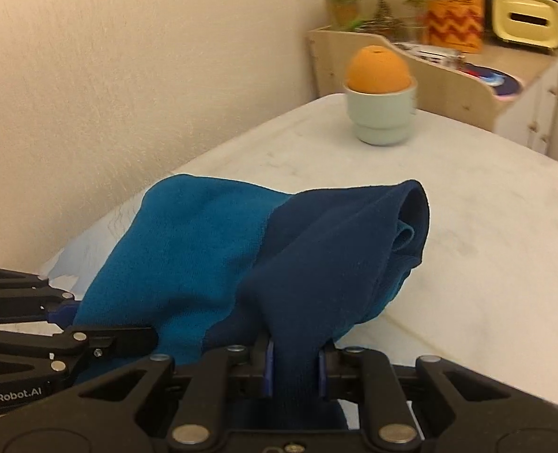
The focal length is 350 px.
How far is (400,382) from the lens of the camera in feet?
0.257

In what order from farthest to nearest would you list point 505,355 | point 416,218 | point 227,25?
point 227,25 → point 505,355 → point 416,218

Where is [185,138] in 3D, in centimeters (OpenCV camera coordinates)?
(-14.8, -14.0, 52.7)

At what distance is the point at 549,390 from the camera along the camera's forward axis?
16.7cm

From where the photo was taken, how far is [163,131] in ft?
1.631

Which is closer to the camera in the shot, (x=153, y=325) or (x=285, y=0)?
(x=153, y=325)

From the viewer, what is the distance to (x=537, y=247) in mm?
253

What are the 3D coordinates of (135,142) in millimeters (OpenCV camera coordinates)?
(-212, -126, 476)

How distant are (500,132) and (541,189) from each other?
15.3 cm

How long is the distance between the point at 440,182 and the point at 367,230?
244mm

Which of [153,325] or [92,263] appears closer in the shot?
[153,325]

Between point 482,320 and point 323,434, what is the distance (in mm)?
223

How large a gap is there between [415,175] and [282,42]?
0.355m

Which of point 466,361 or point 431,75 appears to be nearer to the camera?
point 466,361

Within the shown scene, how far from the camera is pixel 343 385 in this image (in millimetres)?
88

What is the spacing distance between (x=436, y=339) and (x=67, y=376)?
9.06 inches

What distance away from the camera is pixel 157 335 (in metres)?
0.179

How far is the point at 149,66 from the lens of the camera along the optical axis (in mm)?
436

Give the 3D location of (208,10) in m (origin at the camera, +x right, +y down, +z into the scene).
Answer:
(-0.109, -0.324, 0.444)

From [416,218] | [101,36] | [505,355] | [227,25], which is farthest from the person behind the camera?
[227,25]

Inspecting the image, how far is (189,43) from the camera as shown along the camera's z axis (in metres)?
0.455

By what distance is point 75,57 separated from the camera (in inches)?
14.21

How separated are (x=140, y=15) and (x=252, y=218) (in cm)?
39.6
